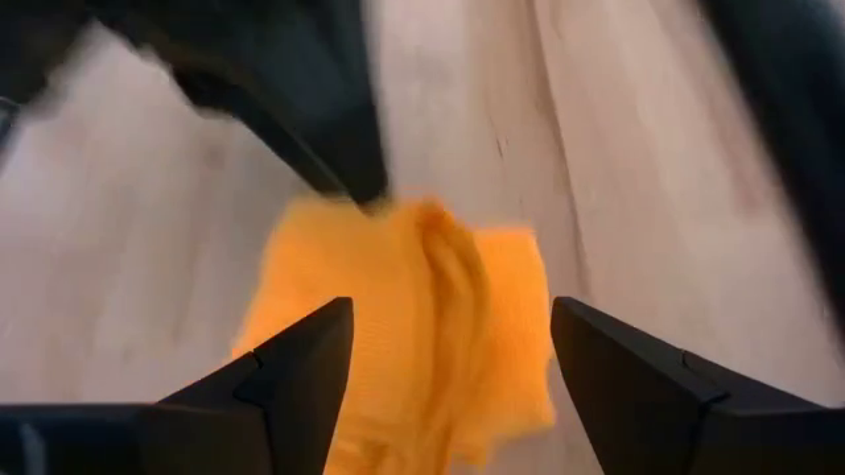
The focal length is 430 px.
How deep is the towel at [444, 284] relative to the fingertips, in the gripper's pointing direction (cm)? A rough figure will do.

6 cm

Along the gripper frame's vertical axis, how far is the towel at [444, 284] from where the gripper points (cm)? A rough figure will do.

down by 2 cm

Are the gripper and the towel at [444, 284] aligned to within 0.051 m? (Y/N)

Y

